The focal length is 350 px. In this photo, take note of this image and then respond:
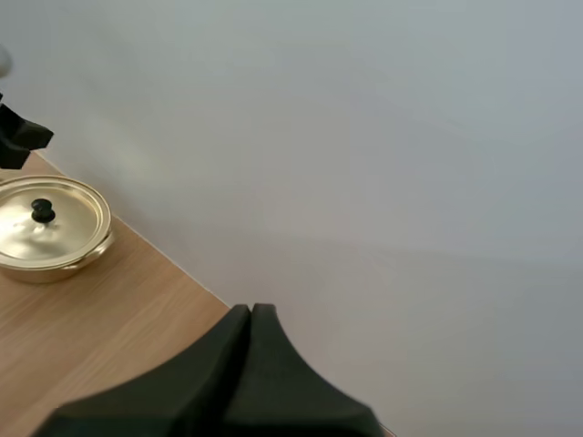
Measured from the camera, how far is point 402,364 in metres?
0.467

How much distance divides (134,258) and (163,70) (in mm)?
321

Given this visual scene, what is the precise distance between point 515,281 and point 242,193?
0.311 m

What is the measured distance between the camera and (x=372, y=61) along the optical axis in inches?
11.47

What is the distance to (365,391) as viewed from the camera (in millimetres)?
538

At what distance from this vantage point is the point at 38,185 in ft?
1.728

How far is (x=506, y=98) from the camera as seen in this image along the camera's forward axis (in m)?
0.260

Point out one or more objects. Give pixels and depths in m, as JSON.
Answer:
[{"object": "pot", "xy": [50, 228], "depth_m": 0.486}]

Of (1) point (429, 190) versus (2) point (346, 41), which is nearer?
(2) point (346, 41)

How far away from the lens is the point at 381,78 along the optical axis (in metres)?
0.295

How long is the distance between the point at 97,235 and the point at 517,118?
52.2 centimetres

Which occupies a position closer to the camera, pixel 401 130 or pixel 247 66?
pixel 401 130

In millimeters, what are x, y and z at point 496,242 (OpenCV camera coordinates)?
(186, 19, 321)

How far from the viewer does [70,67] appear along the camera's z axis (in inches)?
19.09

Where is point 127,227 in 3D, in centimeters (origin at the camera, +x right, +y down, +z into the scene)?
(-29.3, 0.9, 62.2)

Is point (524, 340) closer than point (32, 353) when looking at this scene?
Yes

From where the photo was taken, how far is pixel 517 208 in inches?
11.67

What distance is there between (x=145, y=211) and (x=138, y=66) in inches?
9.47
